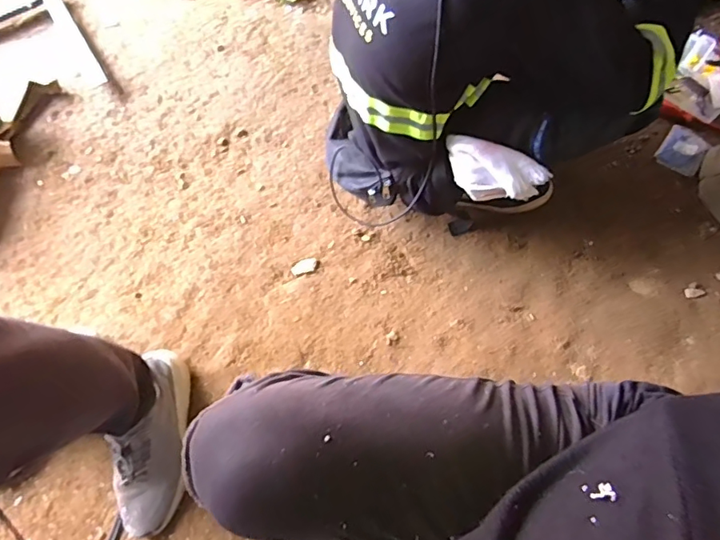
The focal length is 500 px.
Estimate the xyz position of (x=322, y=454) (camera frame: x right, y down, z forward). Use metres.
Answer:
(-0.025, 0.133, 0.379)

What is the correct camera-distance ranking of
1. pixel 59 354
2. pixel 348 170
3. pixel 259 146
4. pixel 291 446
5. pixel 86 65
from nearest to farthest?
1. pixel 291 446
2. pixel 59 354
3. pixel 348 170
4. pixel 259 146
5. pixel 86 65

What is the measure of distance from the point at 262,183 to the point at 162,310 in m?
0.344

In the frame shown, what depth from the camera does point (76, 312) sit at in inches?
42.46

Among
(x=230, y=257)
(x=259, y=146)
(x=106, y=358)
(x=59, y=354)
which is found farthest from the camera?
(x=259, y=146)

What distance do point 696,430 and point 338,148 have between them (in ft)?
2.943

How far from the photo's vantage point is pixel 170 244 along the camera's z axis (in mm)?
1131

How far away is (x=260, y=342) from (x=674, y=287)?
805 millimetres

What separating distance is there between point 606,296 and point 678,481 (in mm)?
880

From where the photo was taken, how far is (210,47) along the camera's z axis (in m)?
1.342

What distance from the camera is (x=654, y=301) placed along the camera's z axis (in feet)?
2.971

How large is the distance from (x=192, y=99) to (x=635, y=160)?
3.503ft

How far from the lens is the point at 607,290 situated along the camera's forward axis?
92.8 centimetres

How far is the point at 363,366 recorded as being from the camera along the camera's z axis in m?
0.950

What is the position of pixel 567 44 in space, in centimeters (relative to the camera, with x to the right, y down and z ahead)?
(28.8, -31.3, 64.9)

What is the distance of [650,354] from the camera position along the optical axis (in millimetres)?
859

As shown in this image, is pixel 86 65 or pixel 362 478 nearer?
pixel 362 478

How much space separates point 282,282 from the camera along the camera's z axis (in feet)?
3.449

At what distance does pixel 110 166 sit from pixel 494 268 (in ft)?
3.023

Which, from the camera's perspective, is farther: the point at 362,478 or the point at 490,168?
the point at 490,168

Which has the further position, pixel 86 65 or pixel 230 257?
pixel 86 65

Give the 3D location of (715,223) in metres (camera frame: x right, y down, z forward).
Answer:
(0.724, -0.094, 0.934)

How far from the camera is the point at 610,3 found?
0.608 metres
